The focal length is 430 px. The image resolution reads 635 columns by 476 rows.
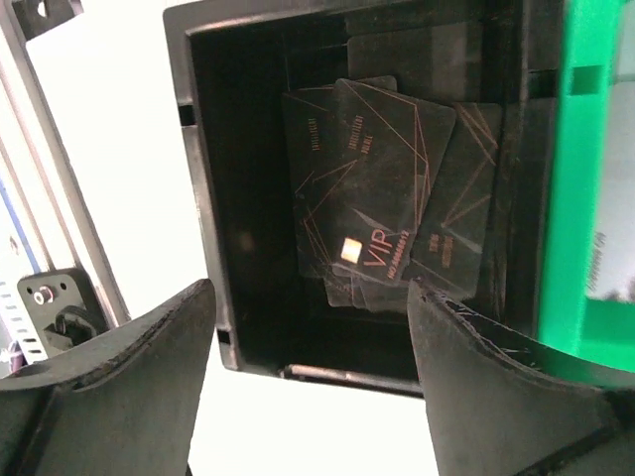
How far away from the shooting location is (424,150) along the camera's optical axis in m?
0.186

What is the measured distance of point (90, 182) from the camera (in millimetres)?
285

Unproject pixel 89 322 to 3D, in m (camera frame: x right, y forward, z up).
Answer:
(-0.171, 0.317, -0.064)

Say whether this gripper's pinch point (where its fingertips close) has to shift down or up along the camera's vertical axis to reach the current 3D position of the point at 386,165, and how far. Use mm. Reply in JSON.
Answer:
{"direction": "up", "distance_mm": 51}

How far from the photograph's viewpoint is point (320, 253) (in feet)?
0.719

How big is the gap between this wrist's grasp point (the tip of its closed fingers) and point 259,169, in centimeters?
6.4

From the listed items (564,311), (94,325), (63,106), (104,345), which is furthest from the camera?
(94,325)

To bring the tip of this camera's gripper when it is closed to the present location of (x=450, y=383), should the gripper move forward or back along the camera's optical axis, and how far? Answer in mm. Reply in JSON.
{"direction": "back", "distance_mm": 45}

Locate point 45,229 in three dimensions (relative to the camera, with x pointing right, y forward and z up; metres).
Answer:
(-0.202, 0.312, 0.006)

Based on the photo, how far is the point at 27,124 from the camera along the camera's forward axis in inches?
11.21

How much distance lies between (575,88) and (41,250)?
0.349 metres

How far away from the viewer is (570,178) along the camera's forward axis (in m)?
0.116

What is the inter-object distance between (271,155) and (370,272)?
0.245 ft

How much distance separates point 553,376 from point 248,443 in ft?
0.935

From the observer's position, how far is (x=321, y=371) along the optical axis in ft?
0.680

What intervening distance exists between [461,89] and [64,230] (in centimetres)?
27.8

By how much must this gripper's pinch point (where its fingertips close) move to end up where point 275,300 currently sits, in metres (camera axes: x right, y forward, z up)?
(-0.018, 0.054, -0.012)

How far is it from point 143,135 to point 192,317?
175 mm

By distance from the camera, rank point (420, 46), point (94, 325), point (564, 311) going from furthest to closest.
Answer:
point (94, 325)
point (420, 46)
point (564, 311)

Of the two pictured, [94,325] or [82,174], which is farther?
[94,325]

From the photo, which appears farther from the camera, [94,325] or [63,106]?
[94,325]

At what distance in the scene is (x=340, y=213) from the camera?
0.208 metres

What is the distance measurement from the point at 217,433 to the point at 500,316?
25.2 centimetres

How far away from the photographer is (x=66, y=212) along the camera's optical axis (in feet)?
0.974

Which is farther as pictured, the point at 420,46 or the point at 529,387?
the point at 420,46

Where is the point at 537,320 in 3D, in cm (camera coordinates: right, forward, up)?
(6.8, 13.2, -2.6)

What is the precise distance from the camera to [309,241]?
22.0 cm
